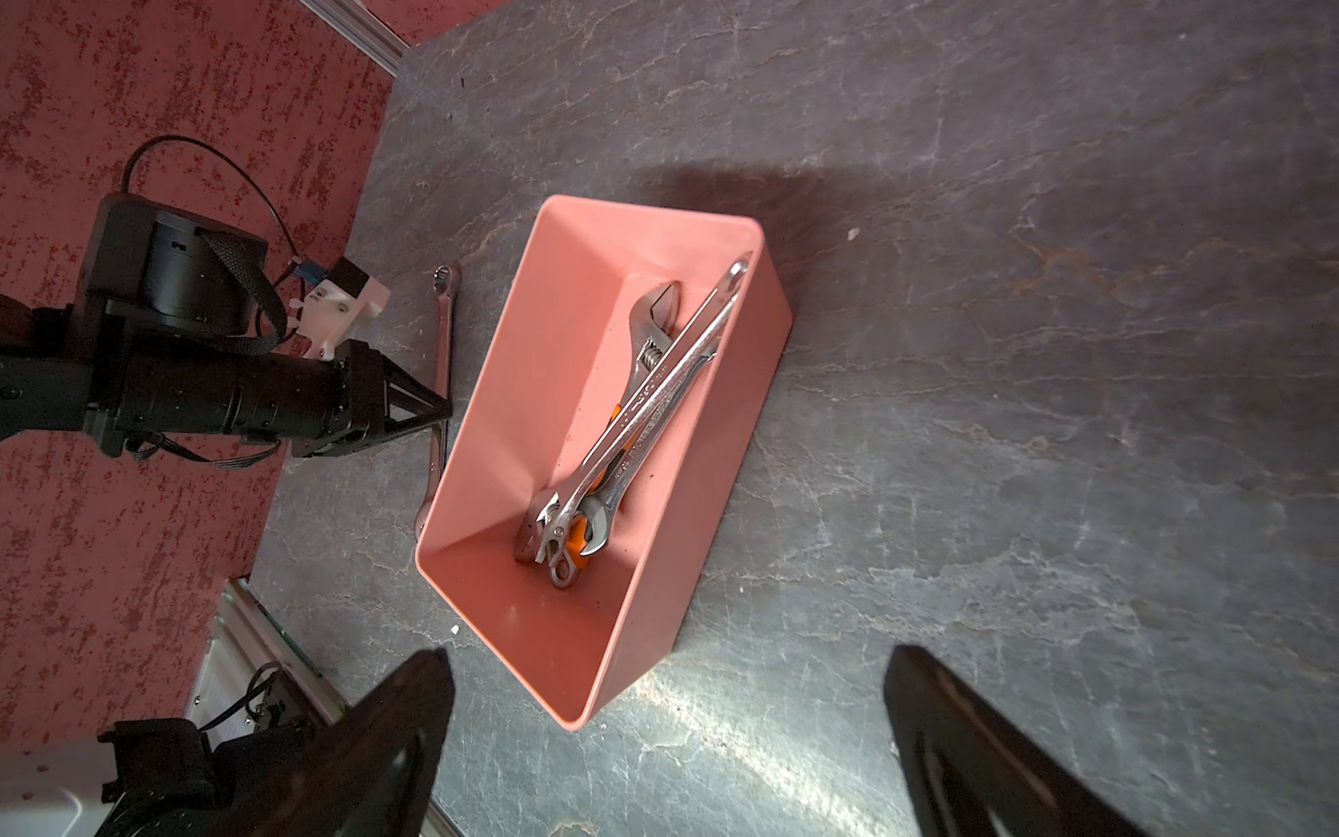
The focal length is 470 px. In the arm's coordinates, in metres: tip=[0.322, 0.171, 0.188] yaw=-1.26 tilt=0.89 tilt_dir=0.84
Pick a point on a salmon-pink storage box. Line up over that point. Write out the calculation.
Salmon-pink storage box: at (535, 378)
Spot straight below the gripper: (848, 605)
Gap right in the image ≈ -0.185 m
Gap up in the image ≈ 0.132 m
Image right, in the arm's axes = (cos(yaw), sin(yaw)) = (cos(-1.26), sin(-1.26)) = (0.306, -0.952)
Image up, in the arm's axes = (-sin(yaw), cos(yaw)) = (0.952, 0.306)
Move = gap right * image right + gap up * image up = -0.185 * (0.306, -0.952) + 0.132 * (0.952, 0.306) = (0.069, 0.217) m
New position = tip + move = (0.322, 0.171) + (0.069, 0.217) = (0.391, 0.388) m
Length of the move = sqrt(0.069^2 + 0.217^2) = 0.228 m
Lined up before moving (within 0.02 m)? 0.228 >= 0.02, so no
